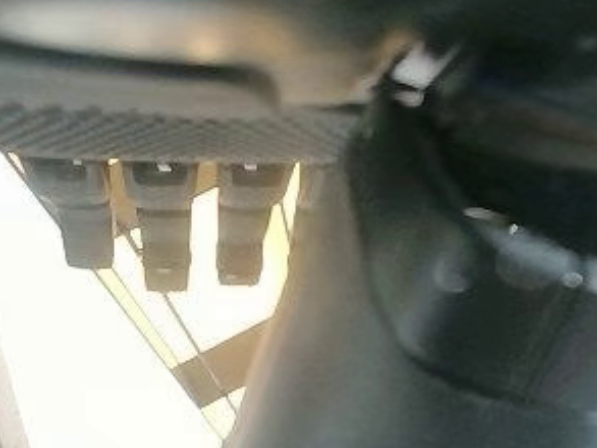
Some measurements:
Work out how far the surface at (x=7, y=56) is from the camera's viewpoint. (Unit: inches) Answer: Approx. 2.2 inches
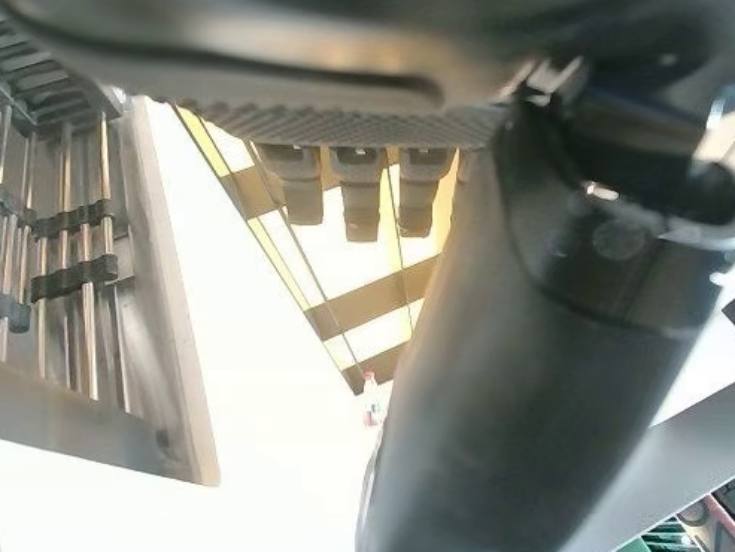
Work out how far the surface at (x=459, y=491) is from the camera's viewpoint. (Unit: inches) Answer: Approx. 3.0 inches
